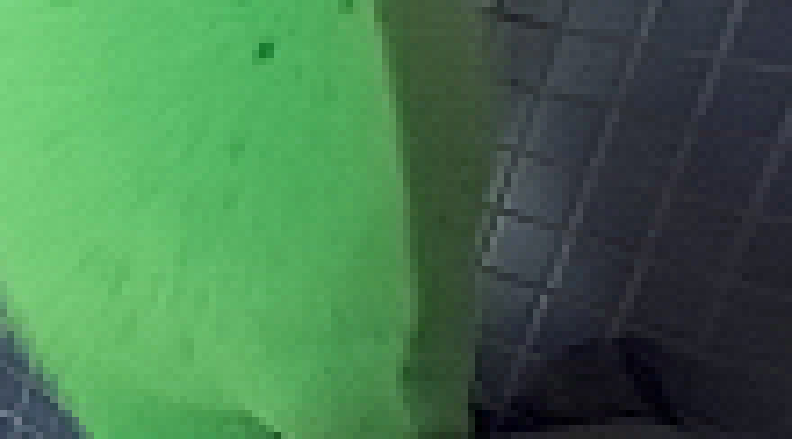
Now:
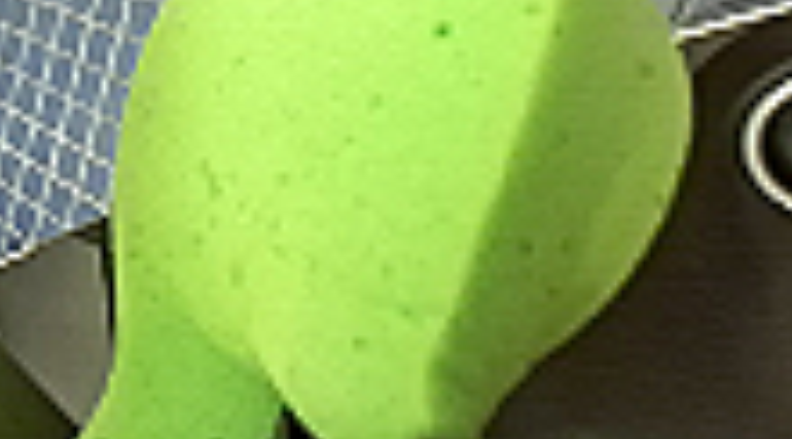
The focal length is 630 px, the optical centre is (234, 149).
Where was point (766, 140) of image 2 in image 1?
out of view
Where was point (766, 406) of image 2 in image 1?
out of view
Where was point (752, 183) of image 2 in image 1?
out of view
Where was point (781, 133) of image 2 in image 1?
out of view
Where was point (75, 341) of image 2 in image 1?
out of view
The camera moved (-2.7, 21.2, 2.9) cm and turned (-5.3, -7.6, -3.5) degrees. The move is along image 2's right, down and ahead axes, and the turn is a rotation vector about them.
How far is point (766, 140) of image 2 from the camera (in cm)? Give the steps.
In image 1: out of view, so can't triangulate
Depth ≈ 21.8 cm
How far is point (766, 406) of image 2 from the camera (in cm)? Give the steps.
In image 1: out of view, so can't triangulate
Depth ≈ 22.2 cm
